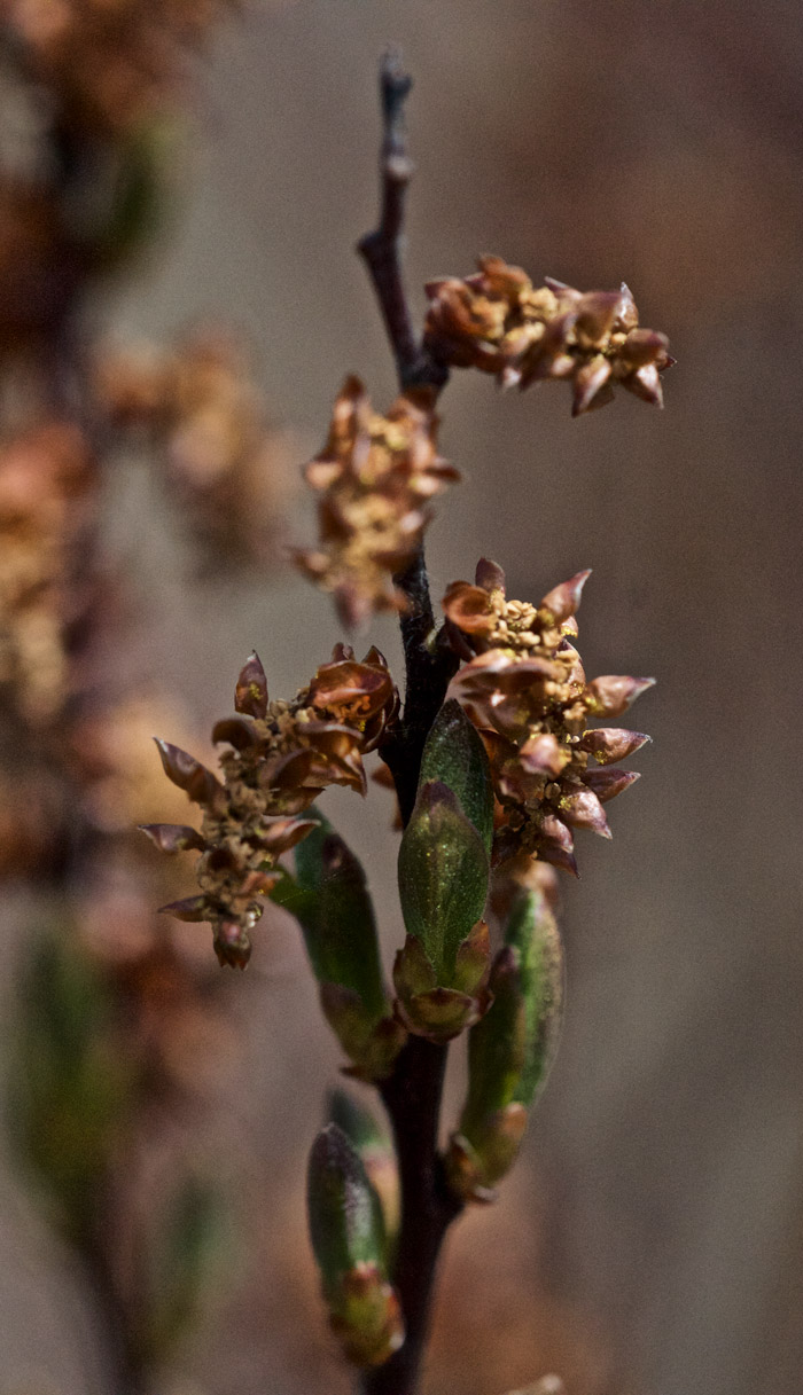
(1) What's the distance to pixel (507, 1102) from the camera position?
a: 80mm
b: 158mm
c: 112mm
Solution: a
(2) Camera-to-dark brown twig @ (391, 233) range?
a: 36mm
b: 72mm
Solution: b
(3) How far from the pointed leaf bud @ (508, 1049) is the dark brown twig @ (391, 233)?
a: 32mm
b: 21mm
Solution: a
